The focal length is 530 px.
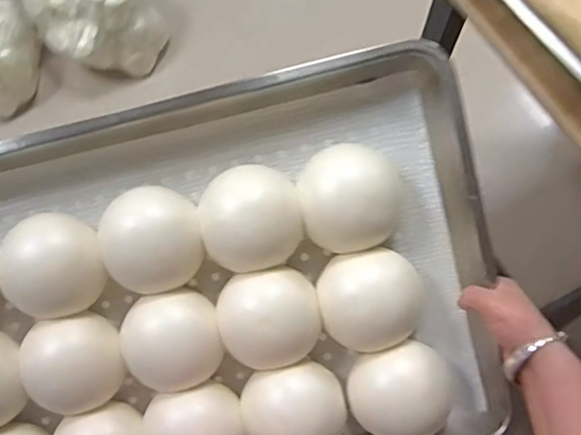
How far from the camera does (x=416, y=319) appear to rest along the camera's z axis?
51.4 cm

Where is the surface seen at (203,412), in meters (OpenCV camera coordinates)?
(-0.086, 0.193, 0.509)

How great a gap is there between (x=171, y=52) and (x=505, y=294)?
4.951 ft

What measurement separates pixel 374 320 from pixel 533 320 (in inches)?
5.19

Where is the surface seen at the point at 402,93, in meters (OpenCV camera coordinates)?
(0.107, -0.118, 0.537)

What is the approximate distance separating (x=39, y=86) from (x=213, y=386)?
4.994 feet

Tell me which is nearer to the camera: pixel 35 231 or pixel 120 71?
pixel 35 231

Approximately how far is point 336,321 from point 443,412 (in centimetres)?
13.2

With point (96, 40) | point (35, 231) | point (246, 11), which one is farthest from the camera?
point (246, 11)

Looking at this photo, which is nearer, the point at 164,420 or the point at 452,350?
the point at 164,420

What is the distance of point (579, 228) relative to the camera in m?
1.437

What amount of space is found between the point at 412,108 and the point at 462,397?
297 mm

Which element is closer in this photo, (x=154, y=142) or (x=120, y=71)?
(x=154, y=142)

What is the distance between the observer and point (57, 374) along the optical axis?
49.6 cm

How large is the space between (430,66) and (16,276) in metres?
0.434

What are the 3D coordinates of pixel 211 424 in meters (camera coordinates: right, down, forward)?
(-0.078, 0.203, 0.504)

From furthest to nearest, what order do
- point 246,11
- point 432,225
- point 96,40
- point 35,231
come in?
point 246,11 > point 96,40 > point 432,225 > point 35,231

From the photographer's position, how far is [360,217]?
507mm

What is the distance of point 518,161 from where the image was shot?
155.9 centimetres

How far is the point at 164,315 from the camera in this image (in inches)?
20.09

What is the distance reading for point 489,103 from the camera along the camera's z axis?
159.8 centimetres

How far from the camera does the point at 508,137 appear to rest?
1.576m

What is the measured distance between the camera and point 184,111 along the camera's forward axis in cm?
50.3
